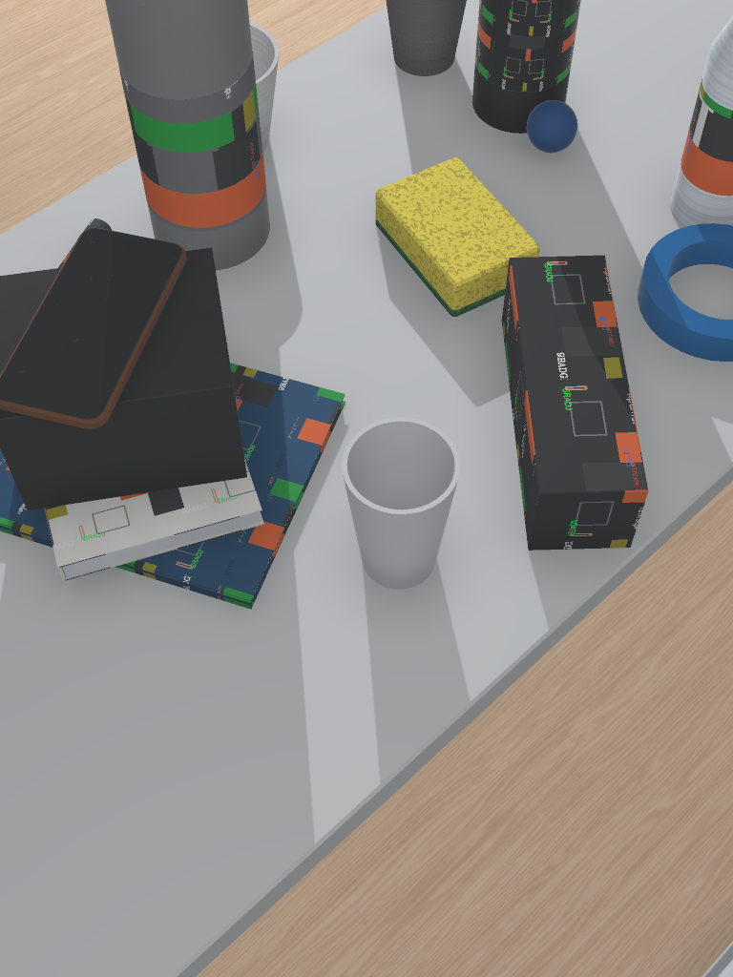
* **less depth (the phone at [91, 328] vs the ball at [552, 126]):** the phone
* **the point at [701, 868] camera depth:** 133 cm
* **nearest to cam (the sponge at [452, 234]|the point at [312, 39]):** the sponge at [452, 234]
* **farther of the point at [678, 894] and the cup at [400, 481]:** the point at [678, 894]
